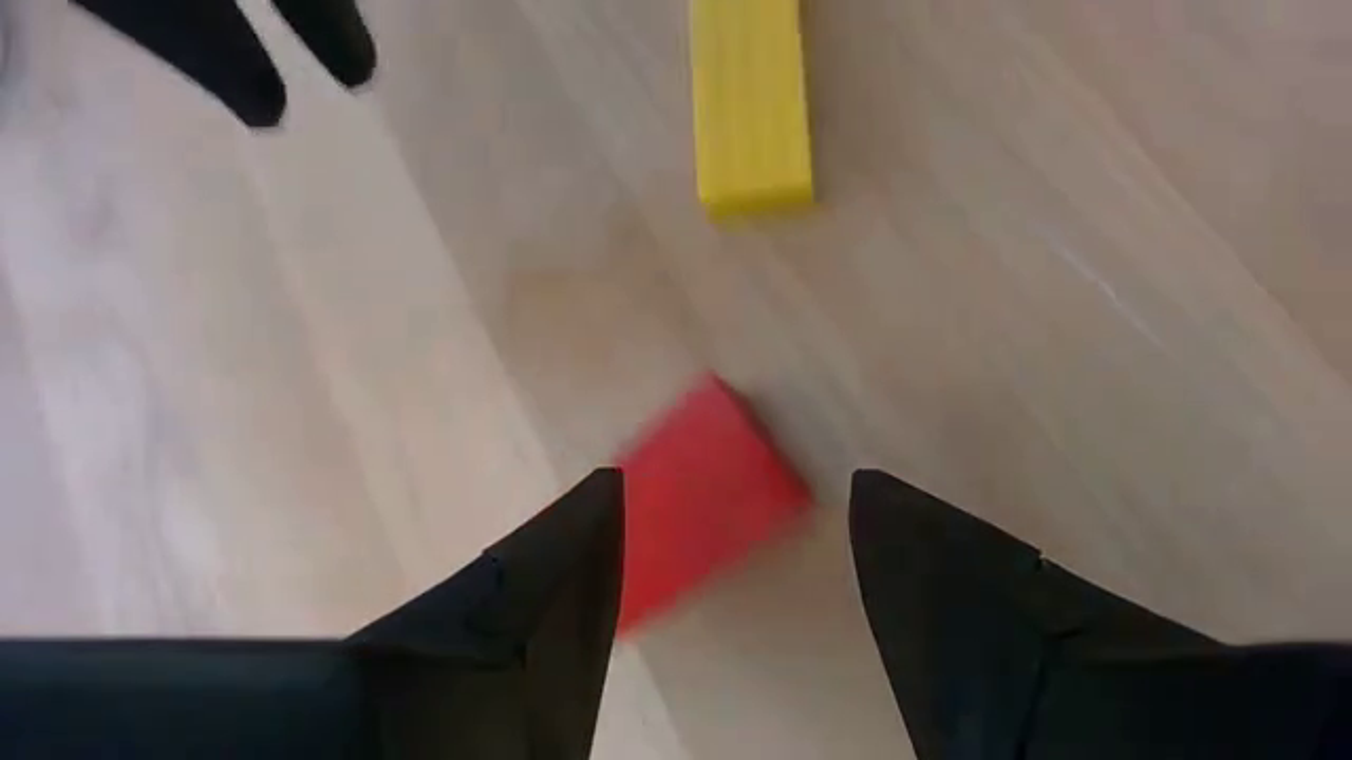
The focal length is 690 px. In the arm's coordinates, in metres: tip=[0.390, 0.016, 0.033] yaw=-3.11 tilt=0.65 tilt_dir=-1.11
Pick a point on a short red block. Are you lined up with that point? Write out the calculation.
Short red block: pixel (708, 497)
Where the gripper would land, going straight down: (763, 512)
Error right in the picture ≈ -0.010 m
Error up in the picture ≈ 0.002 m
Picture right, in the arm's axes = (cos(yaw), sin(yaw)) = (cos(-3.11), sin(-3.11)) = (-1.000, -0.032)
Picture up, in the arm's axes = (-sin(yaw), cos(yaw)) = (0.032, -1.000)
Move = error right × picture right + error up × picture up = -0.010 × (-1.000, -0.032) + 0.002 × (0.032, -1.000) = (0.010, -0.002) m
Goal = tip + move = (0.390, 0.016) + (0.010, -0.002) = (0.400, 0.014) m
Length of the move = √(0.010² + (-0.002)²) = 0.010 m
Lined up (within 0.02 m)? 0.010 < 0.02, so yes
